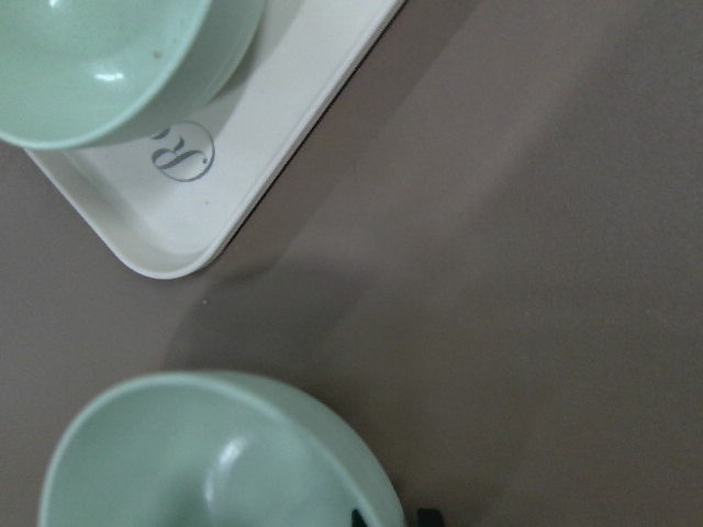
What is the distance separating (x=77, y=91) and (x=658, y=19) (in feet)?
0.66

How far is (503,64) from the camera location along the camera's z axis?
16.3cm

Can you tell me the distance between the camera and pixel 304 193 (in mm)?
192

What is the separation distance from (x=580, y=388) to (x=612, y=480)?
30 mm

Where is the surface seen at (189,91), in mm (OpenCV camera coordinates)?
(-51, -53, 157)

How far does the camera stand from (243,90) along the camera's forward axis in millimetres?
197

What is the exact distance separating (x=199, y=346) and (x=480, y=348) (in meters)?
0.12

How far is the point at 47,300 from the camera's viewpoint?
24.7 cm

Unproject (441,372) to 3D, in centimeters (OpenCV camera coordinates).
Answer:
(3.1, 3.9, 17.8)

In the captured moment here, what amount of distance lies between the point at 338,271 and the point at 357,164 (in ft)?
0.13

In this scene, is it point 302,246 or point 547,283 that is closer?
point 547,283

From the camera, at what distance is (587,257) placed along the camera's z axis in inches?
6.22

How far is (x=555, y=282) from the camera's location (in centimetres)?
16.2

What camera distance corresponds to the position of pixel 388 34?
0.18 meters

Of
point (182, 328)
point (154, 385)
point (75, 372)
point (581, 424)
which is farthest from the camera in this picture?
point (75, 372)

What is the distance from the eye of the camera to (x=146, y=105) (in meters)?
0.14

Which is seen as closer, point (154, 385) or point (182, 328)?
point (154, 385)

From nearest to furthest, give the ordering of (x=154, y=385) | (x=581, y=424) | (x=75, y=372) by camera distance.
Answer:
1. (x=581, y=424)
2. (x=154, y=385)
3. (x=75, y=372)

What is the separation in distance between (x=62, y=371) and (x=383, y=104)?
0.654 ft

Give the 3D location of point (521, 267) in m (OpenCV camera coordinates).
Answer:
(0.055, 0.002, 0.165)

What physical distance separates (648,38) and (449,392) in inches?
4.96

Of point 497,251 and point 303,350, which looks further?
point 303,350

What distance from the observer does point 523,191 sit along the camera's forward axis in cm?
16.3
